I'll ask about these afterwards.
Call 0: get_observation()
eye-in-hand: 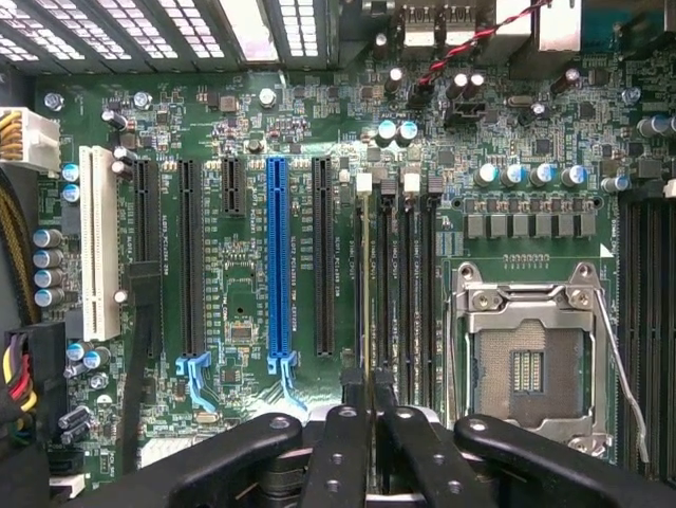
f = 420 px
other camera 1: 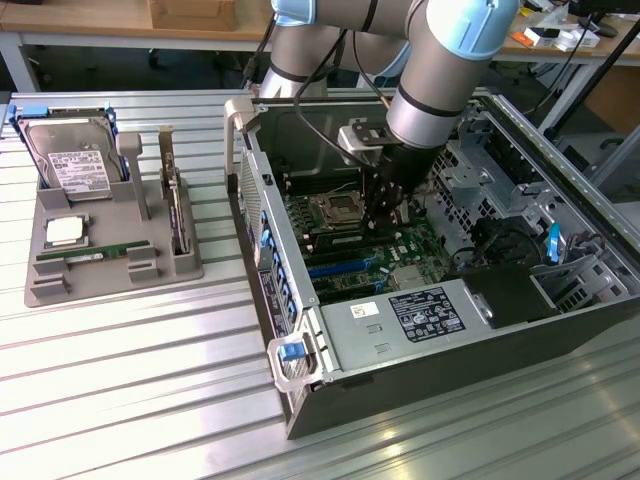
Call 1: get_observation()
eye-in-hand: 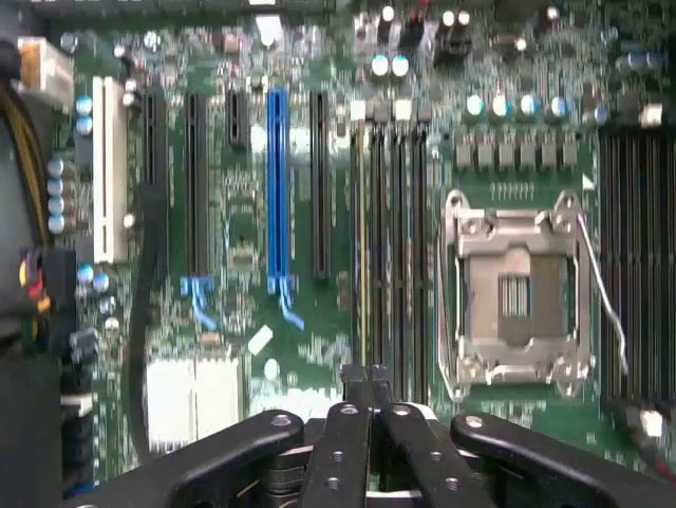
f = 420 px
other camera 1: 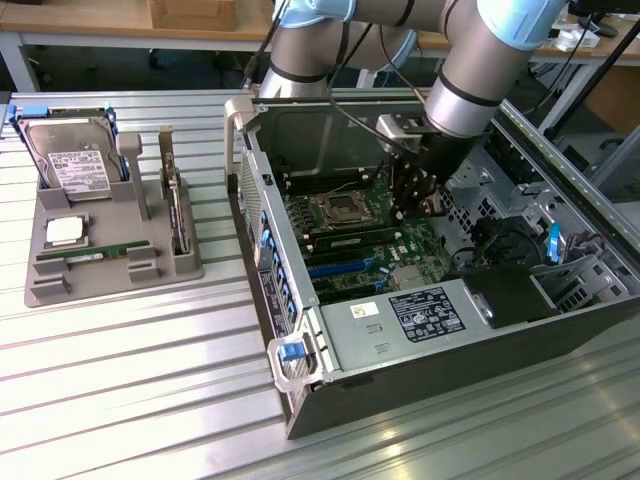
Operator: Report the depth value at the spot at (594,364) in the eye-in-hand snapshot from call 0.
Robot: 19.4 centimetres
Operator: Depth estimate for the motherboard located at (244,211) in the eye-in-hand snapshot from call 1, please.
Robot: 20.7 centimetres
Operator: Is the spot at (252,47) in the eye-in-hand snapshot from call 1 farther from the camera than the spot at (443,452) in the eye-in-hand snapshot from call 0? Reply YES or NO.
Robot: YES
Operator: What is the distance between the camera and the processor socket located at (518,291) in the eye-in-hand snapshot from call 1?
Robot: 20.4 centimetres
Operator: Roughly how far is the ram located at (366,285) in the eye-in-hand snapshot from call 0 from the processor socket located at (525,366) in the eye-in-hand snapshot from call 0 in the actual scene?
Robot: 8.5 centimetres
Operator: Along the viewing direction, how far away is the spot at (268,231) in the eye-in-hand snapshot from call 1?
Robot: 20.7 centimetres
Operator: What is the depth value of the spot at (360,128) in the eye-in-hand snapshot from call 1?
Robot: 19.7 centimetres
